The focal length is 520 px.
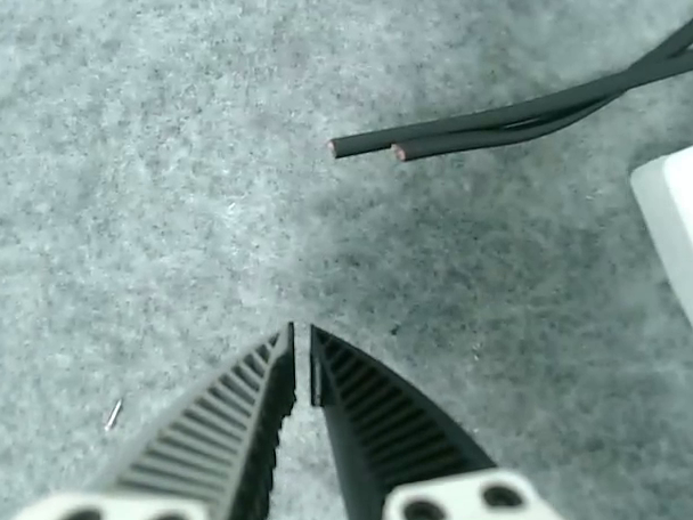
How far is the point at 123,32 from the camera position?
5.15 inches

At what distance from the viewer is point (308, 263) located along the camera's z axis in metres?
0.128

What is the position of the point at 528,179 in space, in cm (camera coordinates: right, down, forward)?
(4.2, -1.9, 12.1)

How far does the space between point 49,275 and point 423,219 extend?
98 mm

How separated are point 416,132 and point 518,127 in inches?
0.90

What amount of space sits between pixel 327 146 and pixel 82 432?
0.324 feet

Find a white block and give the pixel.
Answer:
(684, 233)

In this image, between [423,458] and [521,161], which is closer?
[423,458]

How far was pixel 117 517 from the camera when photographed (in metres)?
0.069

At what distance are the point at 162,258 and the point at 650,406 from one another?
126 millimetres

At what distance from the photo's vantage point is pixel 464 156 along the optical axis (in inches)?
4.78

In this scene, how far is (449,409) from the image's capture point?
12.9cm

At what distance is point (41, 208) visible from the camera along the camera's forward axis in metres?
0.135

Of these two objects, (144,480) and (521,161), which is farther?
(521,161)

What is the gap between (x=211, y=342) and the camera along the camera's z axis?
0.434 ft

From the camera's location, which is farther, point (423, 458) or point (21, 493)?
point (21, 493)

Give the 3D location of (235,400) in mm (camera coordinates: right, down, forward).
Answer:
(-21, 26, 97)

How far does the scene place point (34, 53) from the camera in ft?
0.437
